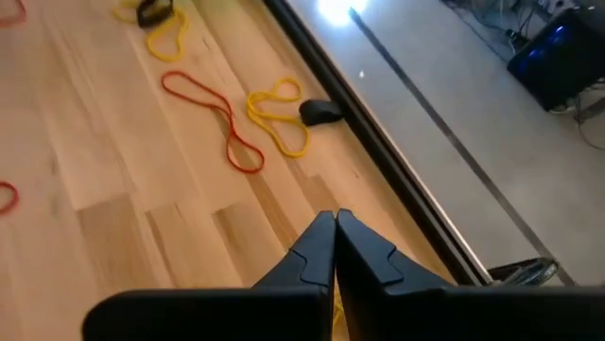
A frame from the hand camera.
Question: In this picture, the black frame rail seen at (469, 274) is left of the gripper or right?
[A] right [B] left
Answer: A

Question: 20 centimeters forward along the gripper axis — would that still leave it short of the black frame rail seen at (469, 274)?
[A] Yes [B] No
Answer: B

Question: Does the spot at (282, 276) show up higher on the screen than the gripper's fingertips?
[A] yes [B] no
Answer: B

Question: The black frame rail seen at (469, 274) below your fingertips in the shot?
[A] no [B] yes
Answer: B

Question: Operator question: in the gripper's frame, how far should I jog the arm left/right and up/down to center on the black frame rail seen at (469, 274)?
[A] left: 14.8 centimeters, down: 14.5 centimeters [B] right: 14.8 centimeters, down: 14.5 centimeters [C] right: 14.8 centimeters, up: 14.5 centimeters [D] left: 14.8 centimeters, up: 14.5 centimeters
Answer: B

